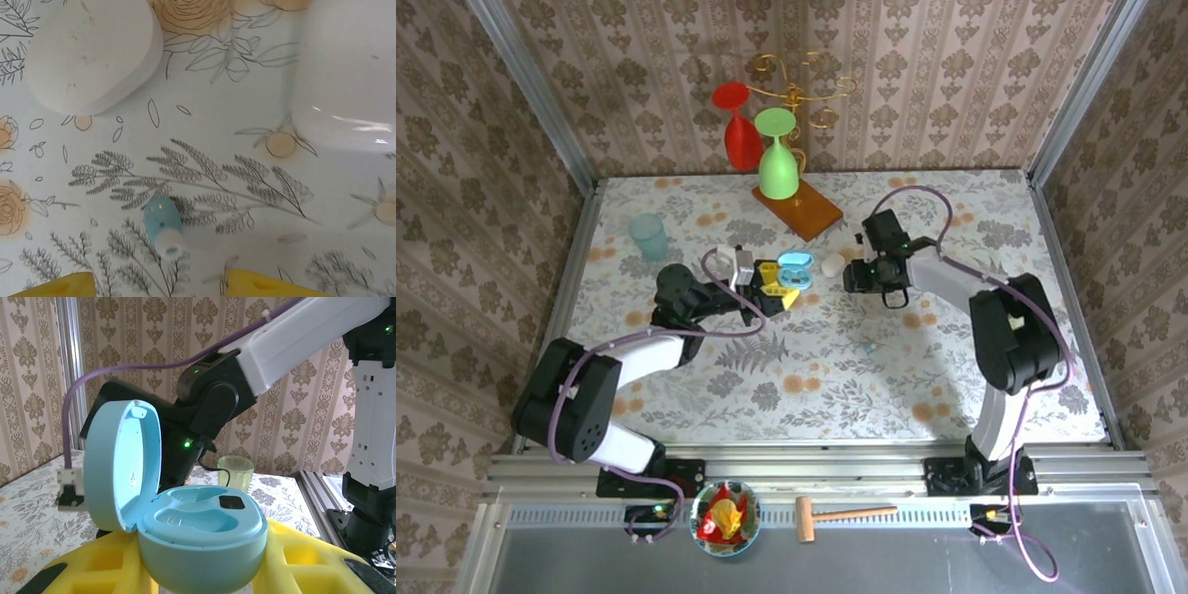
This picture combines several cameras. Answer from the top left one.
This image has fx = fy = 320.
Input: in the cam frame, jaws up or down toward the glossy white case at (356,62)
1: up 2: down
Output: 1
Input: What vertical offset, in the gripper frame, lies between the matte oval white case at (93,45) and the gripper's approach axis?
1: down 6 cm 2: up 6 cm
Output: 2
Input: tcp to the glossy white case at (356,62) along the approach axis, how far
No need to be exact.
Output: 4 cm
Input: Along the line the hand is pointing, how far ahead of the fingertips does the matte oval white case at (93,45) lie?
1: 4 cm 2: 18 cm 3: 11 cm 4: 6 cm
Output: 4
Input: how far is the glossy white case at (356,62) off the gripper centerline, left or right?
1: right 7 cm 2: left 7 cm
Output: 1
